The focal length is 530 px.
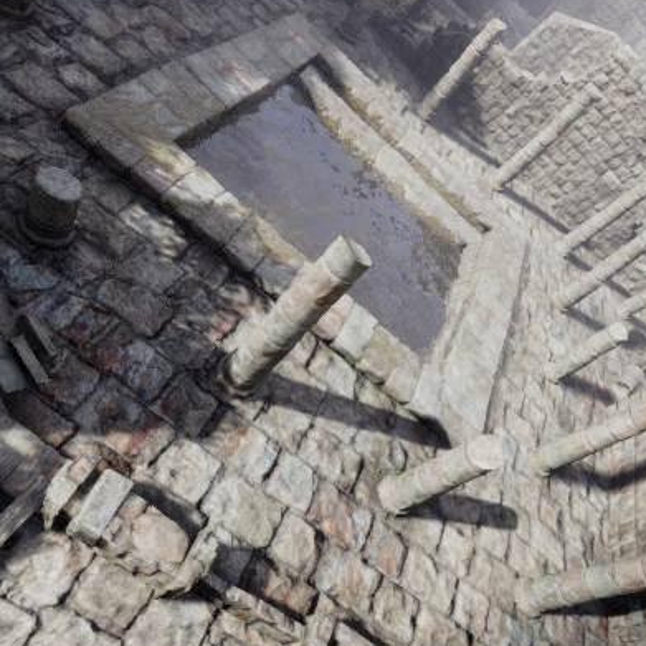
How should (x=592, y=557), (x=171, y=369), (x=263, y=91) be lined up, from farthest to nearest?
(x=263, y=91) > (x=592, y=557) > (x=171, y=369)

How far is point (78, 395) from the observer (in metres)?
6.96

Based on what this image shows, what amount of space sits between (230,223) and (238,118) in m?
4.10

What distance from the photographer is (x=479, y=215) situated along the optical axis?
16751 millimetres

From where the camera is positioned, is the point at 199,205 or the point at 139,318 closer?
the point at 139,318

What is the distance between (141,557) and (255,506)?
2096mm

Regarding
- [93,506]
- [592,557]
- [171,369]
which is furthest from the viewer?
[592,557]

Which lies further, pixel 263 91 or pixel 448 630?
pixel 263 91

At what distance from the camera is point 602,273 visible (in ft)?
52.1

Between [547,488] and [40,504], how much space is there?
10.5m

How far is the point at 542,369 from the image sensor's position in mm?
14448

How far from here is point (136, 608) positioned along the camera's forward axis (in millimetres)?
5884

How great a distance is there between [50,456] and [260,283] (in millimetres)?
4725

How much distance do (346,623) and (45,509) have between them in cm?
438

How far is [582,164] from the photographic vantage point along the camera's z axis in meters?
20.3

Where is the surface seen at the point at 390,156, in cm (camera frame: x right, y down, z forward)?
(208, -487, 1679)

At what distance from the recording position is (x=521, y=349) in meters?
14.3

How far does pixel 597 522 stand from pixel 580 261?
11.4 metres

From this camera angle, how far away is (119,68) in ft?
36.6

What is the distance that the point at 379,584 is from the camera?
7.85 metres

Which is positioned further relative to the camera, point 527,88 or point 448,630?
point 527,88

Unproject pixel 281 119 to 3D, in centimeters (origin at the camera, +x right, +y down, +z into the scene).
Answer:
(-98, -489, 1406)

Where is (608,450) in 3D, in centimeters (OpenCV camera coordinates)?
(810, 363, 1427)
